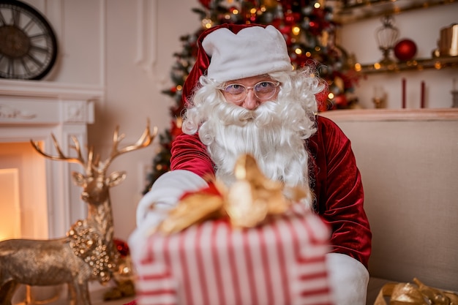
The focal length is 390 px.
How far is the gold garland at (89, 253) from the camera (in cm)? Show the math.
Edges: (72, 224), (112, 278)
Physical size ~ 31.9 cm
Size in pixels = sqrt((112 - 72)**2 + (278 - 224)**2) = 67 px
Distance from the camera = focal length * physical size / size in pixels = 390 * 31.9 / 67 = 185.7 cm
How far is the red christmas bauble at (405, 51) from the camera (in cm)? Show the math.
Edges: (393, 50), (417, 50)
Physical size ~ 18.2 cm
Size in pixels = 417 - 393 = 24 px
Distance from the camera = focal length * physical size / size in pixels = 390 * 18.2 / 24 = 295.8 cm
